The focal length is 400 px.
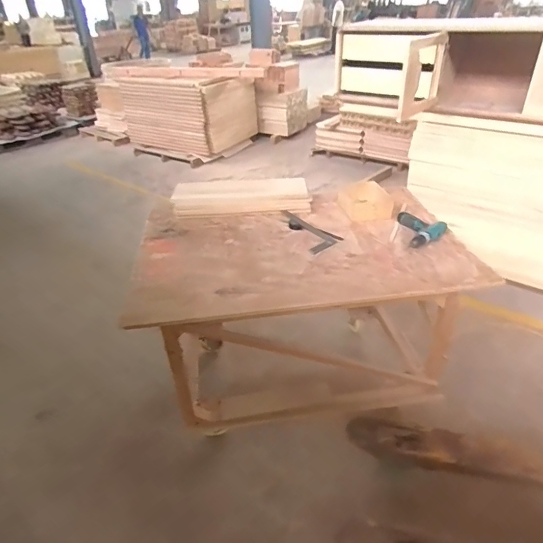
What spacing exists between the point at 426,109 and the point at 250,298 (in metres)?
1.741

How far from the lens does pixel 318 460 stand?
1.600 meters

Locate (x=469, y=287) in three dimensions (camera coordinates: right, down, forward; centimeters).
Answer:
(64.1, 5.0, 129.7)

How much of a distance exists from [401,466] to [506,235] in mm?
1629

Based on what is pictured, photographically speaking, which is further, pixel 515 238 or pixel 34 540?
pixel 515 238

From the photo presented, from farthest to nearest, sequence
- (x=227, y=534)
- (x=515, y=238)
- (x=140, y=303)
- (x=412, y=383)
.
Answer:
(x=515, y=238)
(x=412, y=383)
(x=227, y=534)
(x=140, y=303)

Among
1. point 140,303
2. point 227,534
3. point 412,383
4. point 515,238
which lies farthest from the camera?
point 515,238

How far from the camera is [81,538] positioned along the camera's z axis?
4.822 ft

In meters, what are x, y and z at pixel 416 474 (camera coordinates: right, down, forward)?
(0.534, 0.747, 1.473)

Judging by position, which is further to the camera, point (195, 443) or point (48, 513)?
point (195, 443)

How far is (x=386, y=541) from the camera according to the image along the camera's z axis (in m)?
1.313

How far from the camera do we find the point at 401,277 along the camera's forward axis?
134.3cm

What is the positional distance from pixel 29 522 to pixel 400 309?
177.4 cm

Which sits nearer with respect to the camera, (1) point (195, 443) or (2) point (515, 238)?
(1) point (195, 443)

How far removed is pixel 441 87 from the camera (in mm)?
2368

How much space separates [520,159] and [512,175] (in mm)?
100

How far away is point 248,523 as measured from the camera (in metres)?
1.493

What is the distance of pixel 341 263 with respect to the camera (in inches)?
57.23

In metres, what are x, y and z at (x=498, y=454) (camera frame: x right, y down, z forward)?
(0.853, 0.685, 1.506)

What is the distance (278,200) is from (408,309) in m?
0.835

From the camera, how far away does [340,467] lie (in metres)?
1.565

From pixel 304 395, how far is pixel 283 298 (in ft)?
2.040

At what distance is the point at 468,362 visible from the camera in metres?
1.956
